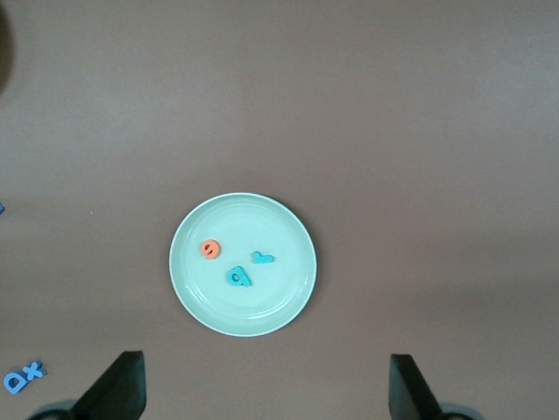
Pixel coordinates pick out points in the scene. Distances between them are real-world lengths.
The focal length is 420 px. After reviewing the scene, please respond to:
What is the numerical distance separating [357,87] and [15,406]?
691mm

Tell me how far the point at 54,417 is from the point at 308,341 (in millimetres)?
511

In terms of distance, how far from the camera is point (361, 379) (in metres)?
0.594

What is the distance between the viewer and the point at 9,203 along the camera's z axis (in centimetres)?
60.8

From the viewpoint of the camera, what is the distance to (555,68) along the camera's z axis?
0.520 metres

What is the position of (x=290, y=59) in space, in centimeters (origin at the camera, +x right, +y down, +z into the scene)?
(1.5, -19.8, 54.8)

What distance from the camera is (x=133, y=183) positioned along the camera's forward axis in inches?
23.15

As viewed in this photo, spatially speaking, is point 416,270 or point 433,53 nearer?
point 433,53

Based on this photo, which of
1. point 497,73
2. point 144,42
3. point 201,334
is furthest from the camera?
point 201,334

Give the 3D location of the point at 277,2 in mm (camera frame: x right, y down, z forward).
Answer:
(-2, -270, 541)

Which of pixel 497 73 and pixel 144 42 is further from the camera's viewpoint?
pixel 144 42

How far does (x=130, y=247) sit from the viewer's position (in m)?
0.600

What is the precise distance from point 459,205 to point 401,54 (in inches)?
8.44

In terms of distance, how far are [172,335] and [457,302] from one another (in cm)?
40.8

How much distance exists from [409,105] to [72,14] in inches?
18.31

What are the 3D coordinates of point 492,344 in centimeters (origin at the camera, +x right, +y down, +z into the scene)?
(30.1, 19.0, 57.1)

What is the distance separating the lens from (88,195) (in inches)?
23.45

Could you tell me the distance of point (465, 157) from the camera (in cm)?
54.4

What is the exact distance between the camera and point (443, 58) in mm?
531

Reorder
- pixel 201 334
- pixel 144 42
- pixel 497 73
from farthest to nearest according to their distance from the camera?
pixel 201 334 > pixel 144 42 > pixel 497 73

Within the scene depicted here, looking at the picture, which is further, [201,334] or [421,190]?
[201,334]

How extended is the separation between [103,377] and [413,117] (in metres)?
0.504

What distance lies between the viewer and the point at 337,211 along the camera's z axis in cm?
56.7
